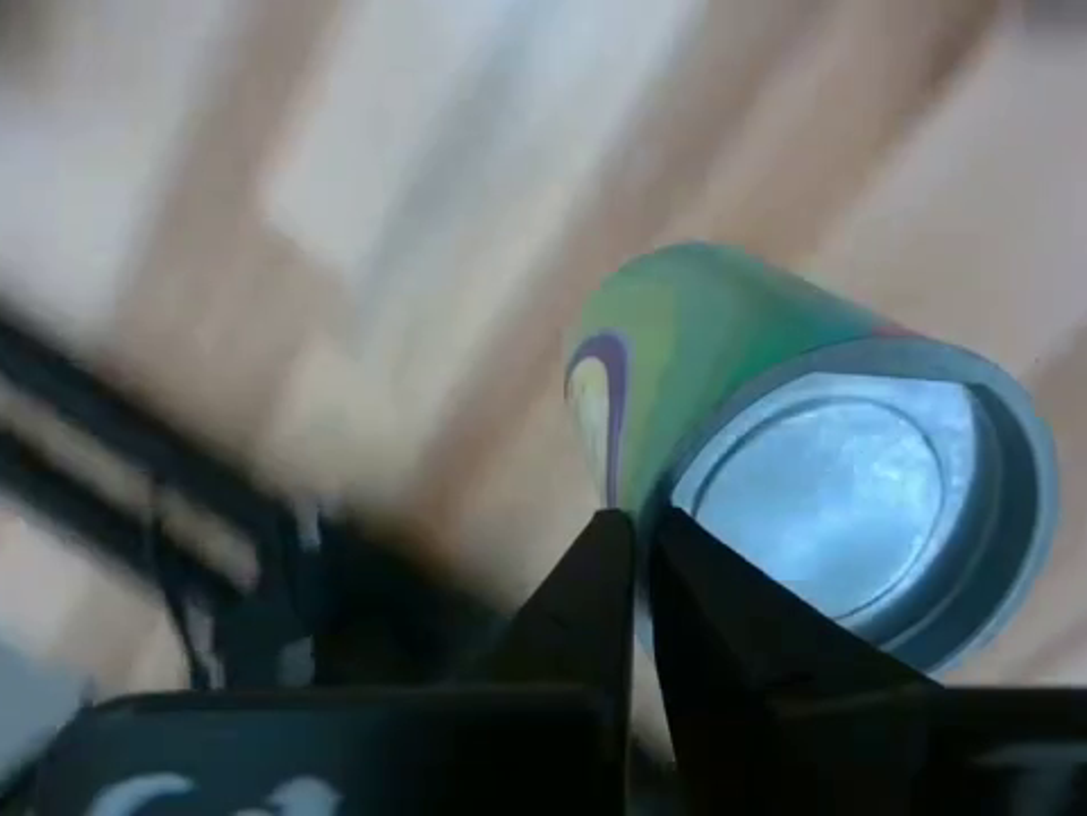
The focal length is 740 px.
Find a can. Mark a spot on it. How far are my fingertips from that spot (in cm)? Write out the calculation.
Where the fingertips would meet: at (639, 544), depth ≈ 11.0 cm
Can: at (827, 431), depth ≈ 12.5 cm
Ahead = object depth - fingertip depth = 12.5 - 11.0 = 1.5 cm
Right of the fingertips ≈ 3.4 cm
Down from the fingertips ≈ -1.6 cm
Distance = √(ahead² + right² + down²) = √(1.5² + 3.4² + (-1.6)²) = 4.0 cm
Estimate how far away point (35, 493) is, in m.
0.336
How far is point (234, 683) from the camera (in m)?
0.245
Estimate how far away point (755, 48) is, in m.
0.229
